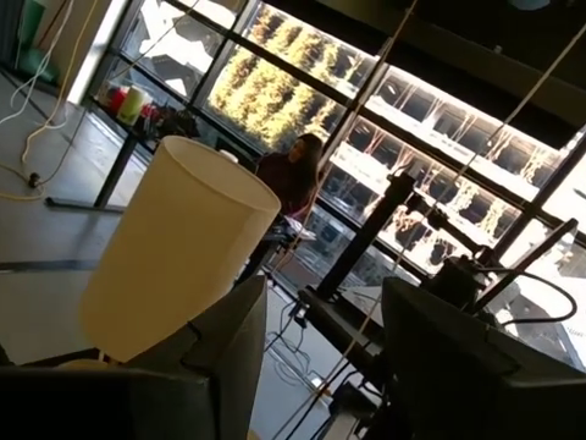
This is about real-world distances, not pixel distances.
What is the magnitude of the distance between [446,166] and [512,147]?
0.48m

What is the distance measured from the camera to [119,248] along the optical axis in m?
0.45

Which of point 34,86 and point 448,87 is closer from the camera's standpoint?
point 448,87

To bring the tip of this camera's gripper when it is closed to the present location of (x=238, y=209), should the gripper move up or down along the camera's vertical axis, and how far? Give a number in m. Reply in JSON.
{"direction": "up", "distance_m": 0.031}

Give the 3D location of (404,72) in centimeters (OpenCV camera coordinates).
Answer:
(91.7, -121.1, 326.7)

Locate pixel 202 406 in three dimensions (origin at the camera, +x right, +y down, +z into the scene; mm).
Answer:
(-12, 25, 53)

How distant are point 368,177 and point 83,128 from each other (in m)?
3.02

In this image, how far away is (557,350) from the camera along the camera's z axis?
2.83 metres

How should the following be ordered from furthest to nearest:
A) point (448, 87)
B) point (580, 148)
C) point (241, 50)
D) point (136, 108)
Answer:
point (241, 50) > point (448, 87) > point (580, 148) > point (136, 108)

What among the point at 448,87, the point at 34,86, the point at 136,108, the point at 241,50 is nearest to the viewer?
the point at 136,108

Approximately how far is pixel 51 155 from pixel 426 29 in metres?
3.12

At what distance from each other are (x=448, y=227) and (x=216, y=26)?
3.76 m

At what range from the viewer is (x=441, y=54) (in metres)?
2.93

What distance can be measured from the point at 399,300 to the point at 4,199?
288.3 cm

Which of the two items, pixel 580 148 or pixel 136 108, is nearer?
pixel 136 108

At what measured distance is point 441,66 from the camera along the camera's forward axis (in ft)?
9.65

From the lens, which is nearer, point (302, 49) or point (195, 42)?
point (302, 49)

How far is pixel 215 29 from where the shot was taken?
403.4cm

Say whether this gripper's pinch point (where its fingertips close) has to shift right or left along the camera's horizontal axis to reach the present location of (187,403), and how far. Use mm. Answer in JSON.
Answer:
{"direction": "left", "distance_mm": 21}

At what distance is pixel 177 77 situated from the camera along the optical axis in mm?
4229

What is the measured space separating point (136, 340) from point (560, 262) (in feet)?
10.50

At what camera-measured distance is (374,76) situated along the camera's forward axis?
3.32 meters

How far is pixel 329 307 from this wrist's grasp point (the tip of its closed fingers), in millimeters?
967

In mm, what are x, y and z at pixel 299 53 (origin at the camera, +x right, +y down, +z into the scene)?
(59, -1533, 3643)

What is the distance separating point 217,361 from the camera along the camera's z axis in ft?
0.20

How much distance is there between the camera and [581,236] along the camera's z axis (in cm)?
277.9

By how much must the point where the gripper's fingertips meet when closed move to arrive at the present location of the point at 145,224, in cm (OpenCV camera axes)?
(-16.7, -1.6, 31.4)
